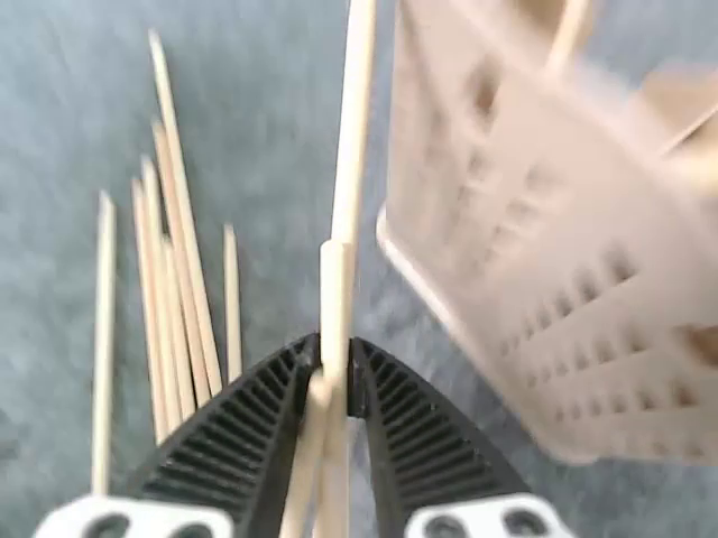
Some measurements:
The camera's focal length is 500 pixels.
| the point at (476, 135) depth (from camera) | 0.128 metres |
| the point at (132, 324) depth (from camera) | 0.242 metres |
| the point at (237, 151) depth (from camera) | 0.277 metres |
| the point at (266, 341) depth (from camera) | 0.240 metres |
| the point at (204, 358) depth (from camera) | 0.236 metres |
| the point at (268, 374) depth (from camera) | 0.111 metres |
